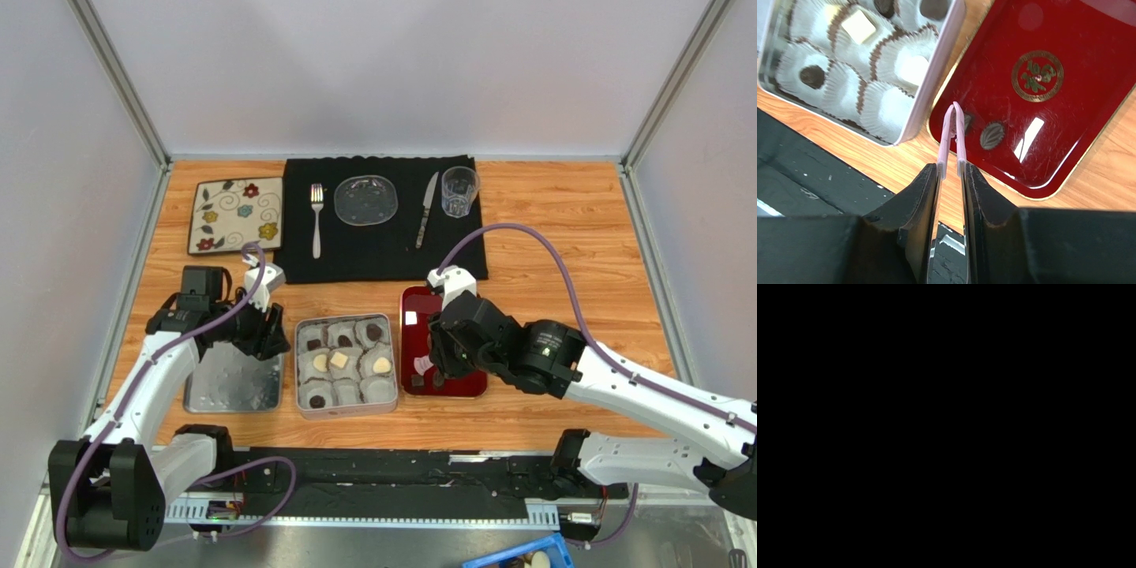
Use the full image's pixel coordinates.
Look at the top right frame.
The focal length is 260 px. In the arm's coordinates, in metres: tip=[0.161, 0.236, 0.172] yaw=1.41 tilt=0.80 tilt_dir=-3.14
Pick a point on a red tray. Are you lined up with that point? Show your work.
Red tray: pixel (1103, 71)
Where the gripper would land, going straight down: (971, 143)
Offset right in the image ≈ 0.140 m
Offset up in the image ≈ 0.078 m
Image right, in the arm's axes = (cos(yaw), sin(yaw)) = (cos(1.41), sin(1.41)) = (0.160, 0.987)
Image up, in the arm's axes = (-sin(yaw), cos(yaw)) = (-0.987, 0.160)
Move = offset right × image right + offset up × image up = 0.140 × (0.160, 0.987) + 0.078 × (-0.987, 0.160) = (-0.055, 0.151) m
New position = tip + move = (0.161, 0.236) + (-0.055, 0.151) = (0.106, 0.387) m
Distance to move = √((-0.055)² + 0.151²) = 0.161 m
Lined up (within 0.02 m)? 0.161 ≥ 0.02, so no
